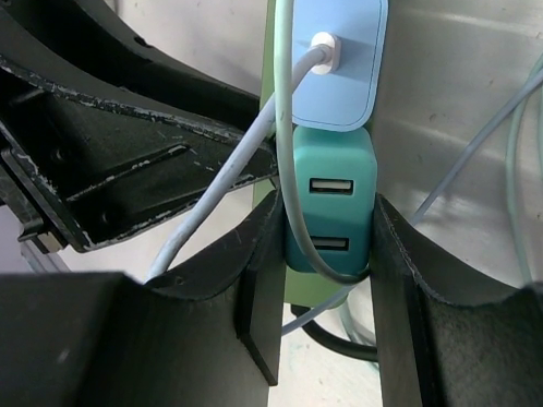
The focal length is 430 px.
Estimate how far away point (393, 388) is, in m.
0.095
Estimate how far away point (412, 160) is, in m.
0.187
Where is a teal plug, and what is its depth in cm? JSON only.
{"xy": [336, 162], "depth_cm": 12.5}
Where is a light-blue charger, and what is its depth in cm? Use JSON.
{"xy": [340, 3], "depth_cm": 12.1}
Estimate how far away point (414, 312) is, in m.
0.068
